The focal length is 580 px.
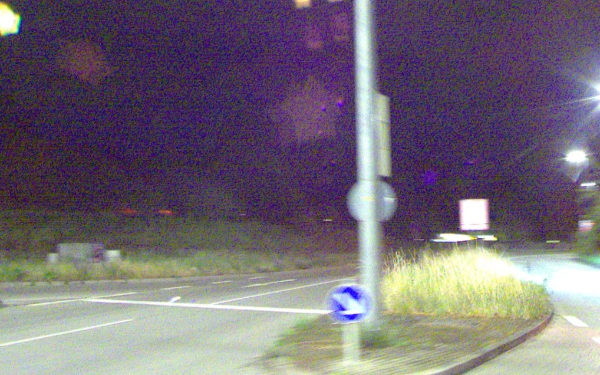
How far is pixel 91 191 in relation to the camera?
34926mm

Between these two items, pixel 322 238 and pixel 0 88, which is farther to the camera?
pixel 0 88

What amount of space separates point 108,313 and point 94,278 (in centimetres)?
931

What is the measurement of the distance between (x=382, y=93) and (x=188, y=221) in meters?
27.5

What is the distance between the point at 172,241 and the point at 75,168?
24.0 feet

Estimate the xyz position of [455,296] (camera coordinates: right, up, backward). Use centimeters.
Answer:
(309, -209, -1128)

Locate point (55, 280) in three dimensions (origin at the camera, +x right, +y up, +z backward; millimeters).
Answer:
(-7801, -2863, -18749)

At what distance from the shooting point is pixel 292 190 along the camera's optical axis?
48.5 meters

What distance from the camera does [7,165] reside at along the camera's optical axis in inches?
1245

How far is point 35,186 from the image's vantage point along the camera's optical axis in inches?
1260

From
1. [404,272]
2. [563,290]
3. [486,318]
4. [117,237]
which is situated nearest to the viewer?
[486,318]

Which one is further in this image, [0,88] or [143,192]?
[0,88]

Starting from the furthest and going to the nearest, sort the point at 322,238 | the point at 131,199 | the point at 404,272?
the point at 322,238
the point at 131,199
the point at 404,272

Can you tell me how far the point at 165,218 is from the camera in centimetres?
3349

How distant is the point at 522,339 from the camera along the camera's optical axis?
832cm

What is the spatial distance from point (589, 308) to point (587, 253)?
35.1m

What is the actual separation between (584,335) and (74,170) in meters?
30.2

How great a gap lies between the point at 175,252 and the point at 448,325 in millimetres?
19229

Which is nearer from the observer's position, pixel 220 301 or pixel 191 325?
pixel 191 325

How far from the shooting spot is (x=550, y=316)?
36.0 feet

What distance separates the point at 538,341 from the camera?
8266 millimetres

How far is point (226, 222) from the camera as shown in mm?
36293

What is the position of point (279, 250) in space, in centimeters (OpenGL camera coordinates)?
(-121, -359, -3421)
